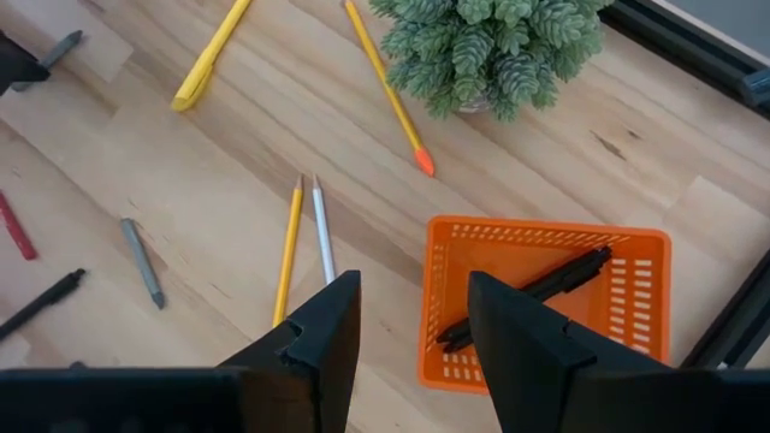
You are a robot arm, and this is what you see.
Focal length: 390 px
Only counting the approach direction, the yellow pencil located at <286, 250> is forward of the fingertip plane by 8.0 inches.
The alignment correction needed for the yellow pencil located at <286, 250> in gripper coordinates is 3.6 inches to the left and 3.4 inches down.
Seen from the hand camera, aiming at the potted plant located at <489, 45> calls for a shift up.
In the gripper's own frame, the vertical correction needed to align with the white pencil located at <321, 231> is 2.7 inches down.
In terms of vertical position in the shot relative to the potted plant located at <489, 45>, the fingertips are further down.
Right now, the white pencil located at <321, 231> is 8.9 inches from the gripper tips.
